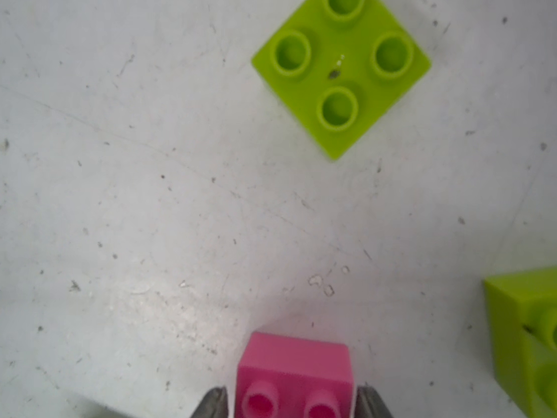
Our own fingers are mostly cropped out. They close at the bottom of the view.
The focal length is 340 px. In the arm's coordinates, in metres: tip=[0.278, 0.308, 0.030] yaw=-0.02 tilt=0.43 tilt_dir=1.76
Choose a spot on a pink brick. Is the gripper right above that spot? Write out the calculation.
Pink brick: at (293, 414)
Spot straight below the gripper: (296, 406)
Error right in the picture ~ 0.000 m
Error up in the picture ~ 0.002 m
Picture right, in the arm's axes = (cos(yaw), sin(yaw)) = (cos(-0.02), sin(-0.02)) = (1.000, -0.020)
Picture up, in the arm's axes = (-sin(yaw), cos(yaw)) = (0.020, 1.000)
Move = error right * picture right + error up * picture up = 0.000 * (1.000, -0.020) + 0.002 * (0.020, 1.000) = (0.000, 0.002) m
Goal = tip + move = (0.278, 0.308) + (0.000, 0.002) = (0.278, 0.310) m
Distance to move = sqrt(0.000**2 + 0.002**2) = 0.002 m
Lined up (within 0.02 m)? 0.002 < 0.02, so yes
